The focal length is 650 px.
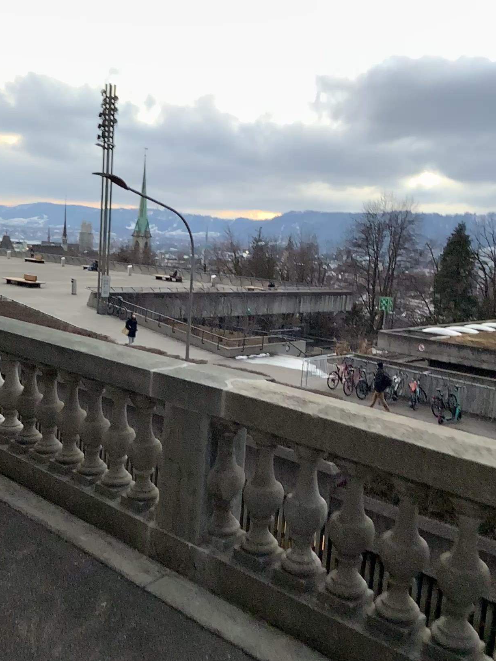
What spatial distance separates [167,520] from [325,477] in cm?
106

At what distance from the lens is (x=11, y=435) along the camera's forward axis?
4755 mm

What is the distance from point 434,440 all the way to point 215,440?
1.21m

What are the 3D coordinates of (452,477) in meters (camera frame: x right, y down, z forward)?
(0.77, 0.55, 2.43)

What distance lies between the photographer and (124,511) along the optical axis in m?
3.79

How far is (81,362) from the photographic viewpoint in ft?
13.4

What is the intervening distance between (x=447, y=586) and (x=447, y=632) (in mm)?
175

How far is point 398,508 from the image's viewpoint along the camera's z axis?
2693 mm

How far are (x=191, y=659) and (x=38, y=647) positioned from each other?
65cm

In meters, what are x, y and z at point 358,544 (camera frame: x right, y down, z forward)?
(0.48, 0.93, 2.82)

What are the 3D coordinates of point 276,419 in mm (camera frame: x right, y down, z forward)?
(132, 414, 3001)

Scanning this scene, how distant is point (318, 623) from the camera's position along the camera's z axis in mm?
2882

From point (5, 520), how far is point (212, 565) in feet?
4.71

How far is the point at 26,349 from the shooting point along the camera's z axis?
14.7 feet

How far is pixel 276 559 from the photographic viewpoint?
122 inches

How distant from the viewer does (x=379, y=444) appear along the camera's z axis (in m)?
2.64

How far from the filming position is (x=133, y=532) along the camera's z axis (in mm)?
3725
